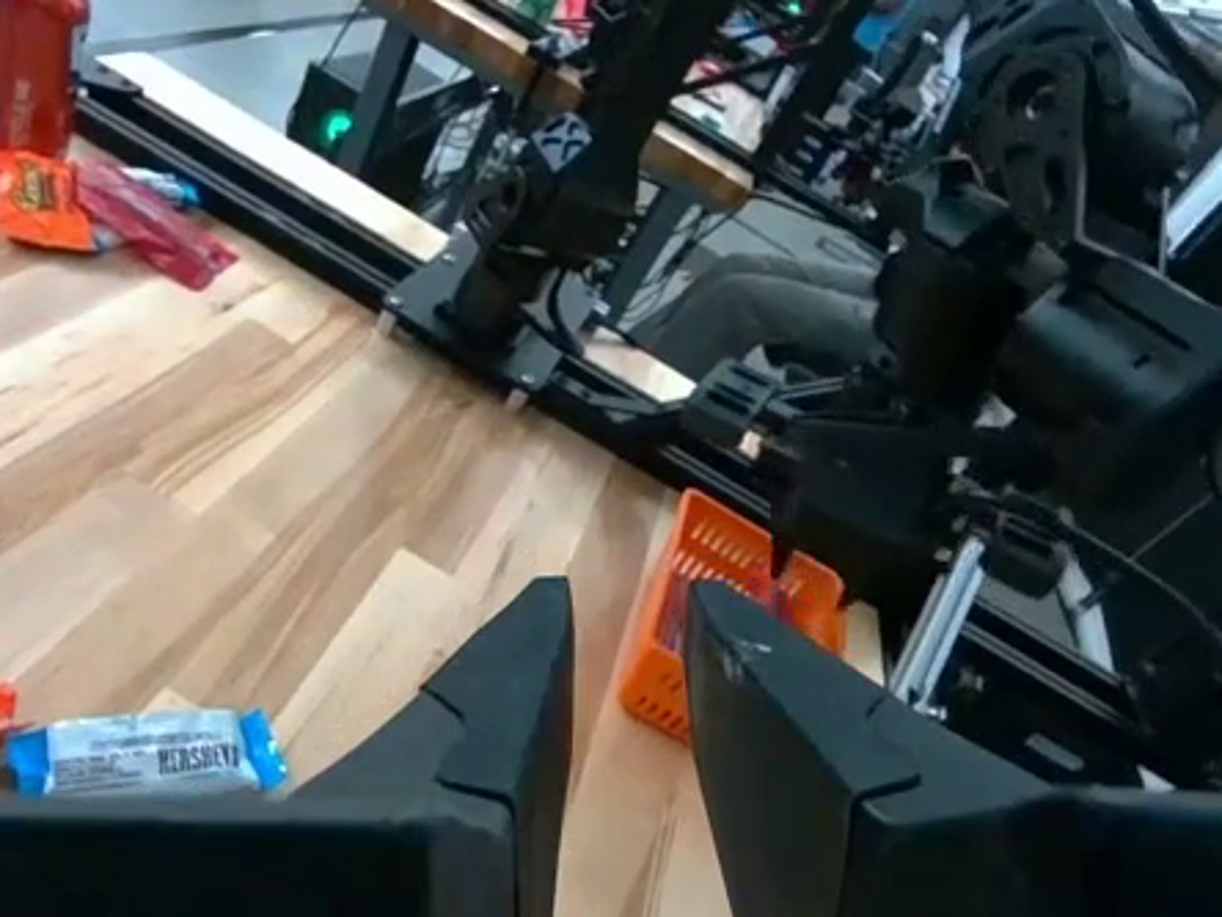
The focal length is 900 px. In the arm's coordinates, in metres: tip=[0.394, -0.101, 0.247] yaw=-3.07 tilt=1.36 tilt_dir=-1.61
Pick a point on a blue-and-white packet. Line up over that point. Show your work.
Blue-and-white packet: pixel (152, 758)
Where the gripper would land: below the image
Gap right in the image ≈ -0.054 m
Gap up in the image ≈ 0.126 m
Image right, in the arm's axes = (cos(yaw), sin(yaw)) = (cos(-3.07), sin(-3.07)) = (-0.997, -0.072)
Image up, in the arm's axes = (-sin(yaw), cos(yaw)) = (0.072, -0.997)
Move = gap right · image right + gap up · image up = -0.054 · (-0.997, -0.072) + 0.126 · (0.072, -0.997) = (0.063, -0.122) m
Goal = tip + move = (0.394, -0.101) + (0.063, -0.122) = (0.457, -0.223) m
Length of the move = √(0.063² + (-0.122)²) = 0.137 m
Lined up before moving (within 0.02 m)? 0.137 ≥ 0.02, so no
